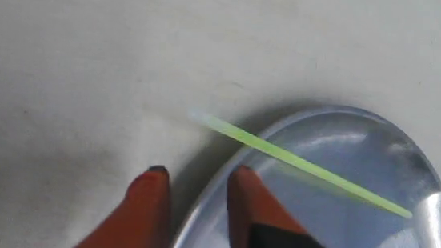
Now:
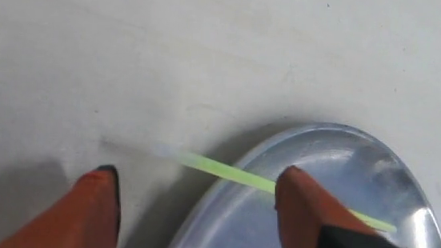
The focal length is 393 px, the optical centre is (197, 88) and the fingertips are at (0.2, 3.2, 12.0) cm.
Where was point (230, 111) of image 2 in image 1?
[256, 89]
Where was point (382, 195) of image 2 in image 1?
[396, 176]
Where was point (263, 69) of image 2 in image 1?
[289, 53]
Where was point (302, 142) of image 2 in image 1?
[321, 122]
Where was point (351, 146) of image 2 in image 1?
[368, 129]
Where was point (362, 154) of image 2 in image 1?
[378, 137]
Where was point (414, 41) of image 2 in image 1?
out of view
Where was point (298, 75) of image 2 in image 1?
[322, 61]
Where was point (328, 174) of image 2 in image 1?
[344, 151]
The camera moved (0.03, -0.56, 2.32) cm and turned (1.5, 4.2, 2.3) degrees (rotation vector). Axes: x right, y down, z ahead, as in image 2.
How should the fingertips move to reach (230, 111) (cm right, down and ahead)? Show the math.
Same point in image 1: (256, 89)
Lens distortion: small
With the camera's turn undone = (256, 89) rotated by (-1.5, -4.2, -2.3) degrees = (227, 97)
Shift in y = 97 - 111 = -14 px
Pixels from centre = 97 - 88 = 9 px
Depth = (focal length × move down - pixels from centre × move ahead) / shift = (393 × (-0.56) - 9 × 2.32) / (-14) = (-220.08 - 20.88) / (-14) = -240.96 / (-14) = 17.2 cm
Right of the camera = (x - centre x) × depth / focal length = (230 - 197) × 17.2 / 393 = 1.4 cm
Down from the camera = (y - centre y) × depth / focal length = (111 - 88) × 17.2 / 393 = 1.0 cm
From the fingertips = (right, down, depth) - fingertips = (1.4, 1.0, 17.2) - (0.2, 3.2, 12.0) = (1.2, -2.2, 5.2) cm
Between the fingers? no
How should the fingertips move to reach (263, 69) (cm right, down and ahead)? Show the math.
Same point in image 1: (289, 53)
Lens distortion: small
With the camera's turn undone = (289, 53) rotated by (-1.5, -4.2, -2.3) degrees = (258, 61)
Shift in y = 61 - 69 = -8 px, too small to triangulate
Depth by eye ≈ 19.8 cm
Right of the camera = (x - centre x) × depth / focal length = (263 - 197) × 19.8 / 393 = 3.3 cm
Down from the camera = (y - centre y) × depth / focal length = (69 - 88) × 19.8 / 393 = -1.0 cm
From the fingertips = (right, down, depth) - fingertips = (3.3, -1.0, 19.8) - (0.2, 3.2, 12.0) = (3.1, -4.2, 7.8) cm
Between the fingers? no
